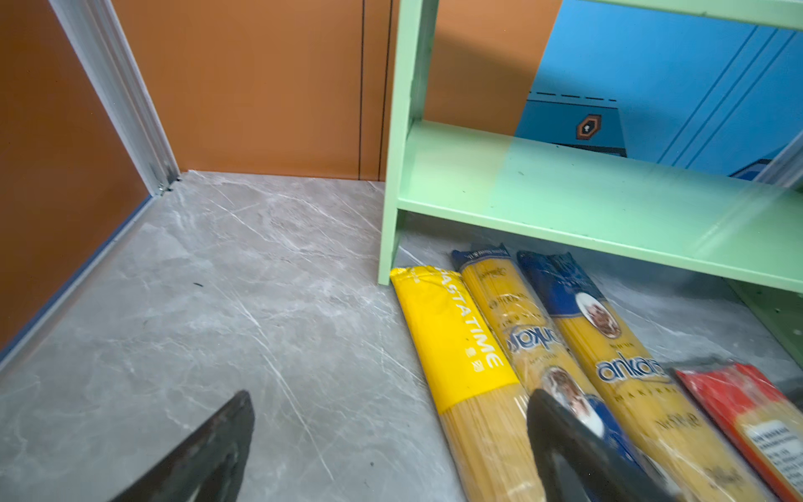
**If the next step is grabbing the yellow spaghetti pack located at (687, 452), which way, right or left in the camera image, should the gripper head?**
right

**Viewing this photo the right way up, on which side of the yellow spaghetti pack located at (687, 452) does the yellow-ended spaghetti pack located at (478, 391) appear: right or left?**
left

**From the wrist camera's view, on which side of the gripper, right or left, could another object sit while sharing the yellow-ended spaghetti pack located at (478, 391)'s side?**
right

